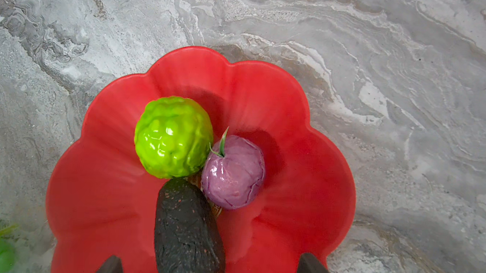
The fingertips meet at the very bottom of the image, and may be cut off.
### In a straight line, how far is the purple ball @ (233, 172) from the fingertips, in cm? No need to be exact. Don't use digits.
ten centimetres

### Distance, please: fingertips to the dark avocado @ (188, 243). Give it in cm. No need to be exact. Don't use digits.
nine centimetres

### How far does the hand have to reach forward to get level with the bumpy lime-green ball @ (173, 136), in cm? No need to be exact. Don't use digits.
eleven centimetres

### which way to nudge the arm for the bumpy lime-green ball @ (173, 136), left or right
left

